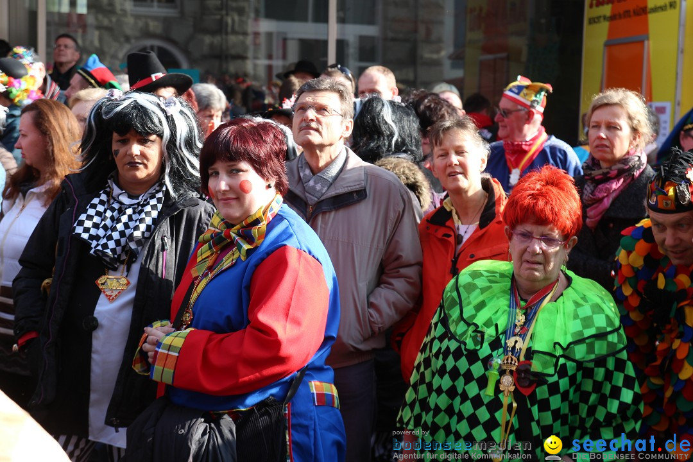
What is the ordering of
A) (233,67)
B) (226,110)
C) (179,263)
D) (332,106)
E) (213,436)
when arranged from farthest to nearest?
(233,67) > (226,110) > (332,106) > (179,263) > (213,436)

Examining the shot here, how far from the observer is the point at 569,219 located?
2754 millimetres

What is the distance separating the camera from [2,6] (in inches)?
360

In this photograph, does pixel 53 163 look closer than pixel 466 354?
No

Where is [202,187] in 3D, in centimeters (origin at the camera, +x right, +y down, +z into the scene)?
(-54, -16, 286)

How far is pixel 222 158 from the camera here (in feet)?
8.84

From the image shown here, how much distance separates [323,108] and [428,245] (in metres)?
0.84

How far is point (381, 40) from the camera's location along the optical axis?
1019 cm

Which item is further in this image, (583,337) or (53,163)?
(53,163)

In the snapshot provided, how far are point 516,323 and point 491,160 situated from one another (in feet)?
9.55

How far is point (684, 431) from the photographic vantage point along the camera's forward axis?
2941mm

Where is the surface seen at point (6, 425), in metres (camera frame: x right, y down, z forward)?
(-0.57, 0.33, 1.29)

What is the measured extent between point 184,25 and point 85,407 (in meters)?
7.66

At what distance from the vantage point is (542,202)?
274 cm

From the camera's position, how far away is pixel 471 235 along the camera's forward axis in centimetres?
356

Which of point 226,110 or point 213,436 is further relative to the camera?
point 226,110

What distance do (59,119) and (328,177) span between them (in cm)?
167

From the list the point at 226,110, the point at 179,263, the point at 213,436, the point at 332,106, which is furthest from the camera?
the point at 226,110

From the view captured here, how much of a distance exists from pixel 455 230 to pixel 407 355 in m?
0.63

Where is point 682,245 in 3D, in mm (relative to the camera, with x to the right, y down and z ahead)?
(1291, 56, 2932)

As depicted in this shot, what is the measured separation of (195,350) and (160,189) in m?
0.97

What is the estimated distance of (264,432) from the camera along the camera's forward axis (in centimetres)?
251

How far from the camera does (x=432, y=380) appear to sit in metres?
2.81
